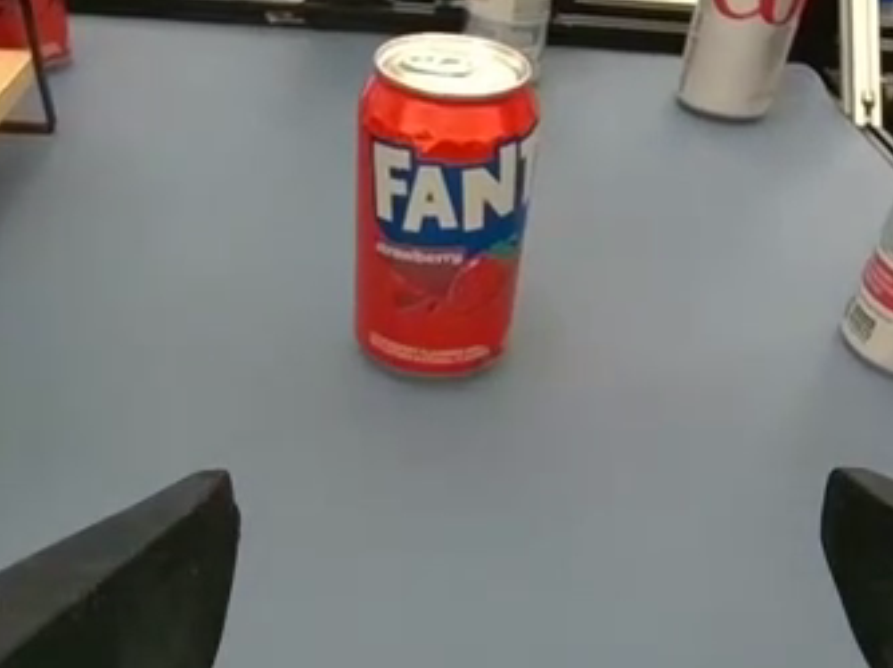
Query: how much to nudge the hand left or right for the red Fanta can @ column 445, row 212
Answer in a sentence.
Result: The off-center distance of the red Fanta can @ column 445, row 212 from the gripper centerline is 1.3 centimetres left.
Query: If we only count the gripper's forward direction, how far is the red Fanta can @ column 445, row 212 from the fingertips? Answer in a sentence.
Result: The forward offset of the red Fanta can @ column 445, row 212 from the gripper's fingertips along the gripper's pointing direction is 22.1 centimetres.
